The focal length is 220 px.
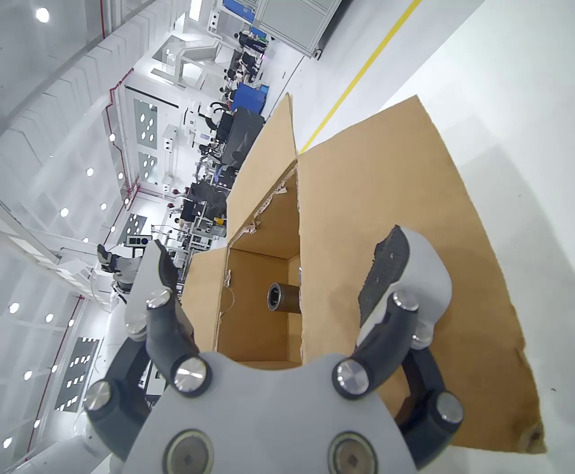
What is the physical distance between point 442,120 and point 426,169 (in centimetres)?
18.9

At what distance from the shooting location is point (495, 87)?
0.653 feet

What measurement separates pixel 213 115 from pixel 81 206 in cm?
424.6

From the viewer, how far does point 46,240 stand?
13.559ft

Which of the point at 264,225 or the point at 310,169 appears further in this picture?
the point at 264,225

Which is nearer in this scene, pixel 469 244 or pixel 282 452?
pixel 282 452

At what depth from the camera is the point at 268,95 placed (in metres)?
3.988

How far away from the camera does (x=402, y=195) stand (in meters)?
0.141

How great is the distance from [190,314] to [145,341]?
41.8 cm

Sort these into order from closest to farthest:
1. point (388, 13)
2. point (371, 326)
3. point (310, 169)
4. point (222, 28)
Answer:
point (371, 326) → point (310, 169) → point (388, 13) → point (222, 28)

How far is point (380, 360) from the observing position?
0.201 ft

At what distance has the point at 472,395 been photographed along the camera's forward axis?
8.5cm

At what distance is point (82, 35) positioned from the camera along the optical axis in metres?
3.616

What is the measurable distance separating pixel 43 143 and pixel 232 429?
5.624 meters

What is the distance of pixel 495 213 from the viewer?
0.186m

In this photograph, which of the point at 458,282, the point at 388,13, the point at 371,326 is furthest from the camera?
the point at 388,13

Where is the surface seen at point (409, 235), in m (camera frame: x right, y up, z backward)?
(0.055, -0.003, -0.087)

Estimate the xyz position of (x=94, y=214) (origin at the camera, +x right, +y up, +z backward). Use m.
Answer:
(-5.038, 0.389, -5.730)

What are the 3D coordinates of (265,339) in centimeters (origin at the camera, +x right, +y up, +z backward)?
(-2.5, -22.3, -42.6)

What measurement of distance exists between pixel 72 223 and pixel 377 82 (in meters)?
6.807

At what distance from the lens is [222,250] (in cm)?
49.0

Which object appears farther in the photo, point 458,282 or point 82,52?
point 82,52

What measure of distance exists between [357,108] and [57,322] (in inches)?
307.84
